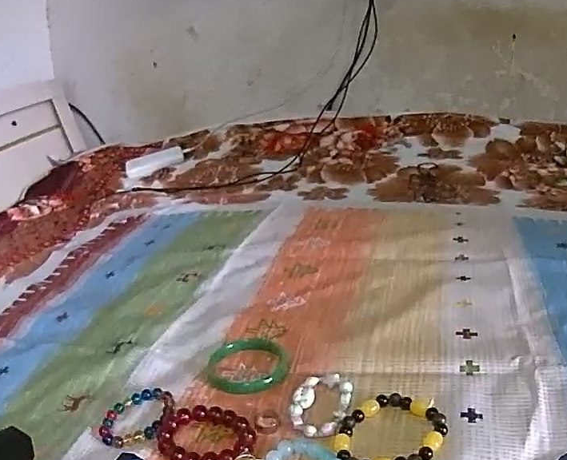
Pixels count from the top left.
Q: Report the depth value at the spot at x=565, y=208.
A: 72.0 cm
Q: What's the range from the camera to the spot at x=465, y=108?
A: 103.9 cm
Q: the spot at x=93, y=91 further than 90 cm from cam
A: yes
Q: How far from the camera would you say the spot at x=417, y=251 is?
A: 60.6 cm
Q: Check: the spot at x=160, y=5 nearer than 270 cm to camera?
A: yes
